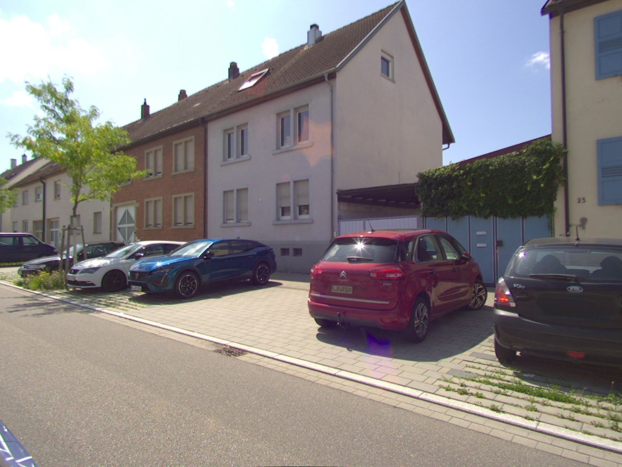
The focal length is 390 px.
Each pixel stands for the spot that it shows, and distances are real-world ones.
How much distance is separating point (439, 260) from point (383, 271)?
1.29m

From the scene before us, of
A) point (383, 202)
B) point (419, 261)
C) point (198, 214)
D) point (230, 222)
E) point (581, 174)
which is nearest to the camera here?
point (419, 261)

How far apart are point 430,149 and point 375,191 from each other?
8.20 meters

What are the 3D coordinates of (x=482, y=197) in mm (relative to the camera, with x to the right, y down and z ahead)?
(4848, -985, 11145)

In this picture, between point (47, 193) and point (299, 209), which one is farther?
point (47, 193)

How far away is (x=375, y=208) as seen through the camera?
52.5 feet

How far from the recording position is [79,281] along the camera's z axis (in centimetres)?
1077

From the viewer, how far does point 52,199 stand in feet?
109

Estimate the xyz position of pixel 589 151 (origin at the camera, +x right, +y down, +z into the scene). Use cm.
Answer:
(671, -191, 954)

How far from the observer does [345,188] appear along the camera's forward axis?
14594 mm

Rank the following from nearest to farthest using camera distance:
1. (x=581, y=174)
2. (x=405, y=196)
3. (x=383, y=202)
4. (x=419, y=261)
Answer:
(x=419, y=261), (x=581, y=174), (x=405, y=196), (x=383, y=202)

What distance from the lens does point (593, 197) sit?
949 cm

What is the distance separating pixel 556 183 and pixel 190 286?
31.5 feet

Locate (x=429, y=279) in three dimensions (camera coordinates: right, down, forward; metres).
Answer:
(1.74, 0.66, 5.76)

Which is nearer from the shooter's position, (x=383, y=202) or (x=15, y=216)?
(x=383, y=202)

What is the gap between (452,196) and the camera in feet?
38.3

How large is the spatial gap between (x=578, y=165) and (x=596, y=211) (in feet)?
3.86

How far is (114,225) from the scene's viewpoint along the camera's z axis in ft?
85.5

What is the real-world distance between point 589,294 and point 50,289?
44.6 ft

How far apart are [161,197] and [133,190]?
132 inches

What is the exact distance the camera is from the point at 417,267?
18.4ft

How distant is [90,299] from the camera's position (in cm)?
982

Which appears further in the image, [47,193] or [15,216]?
[15,216]
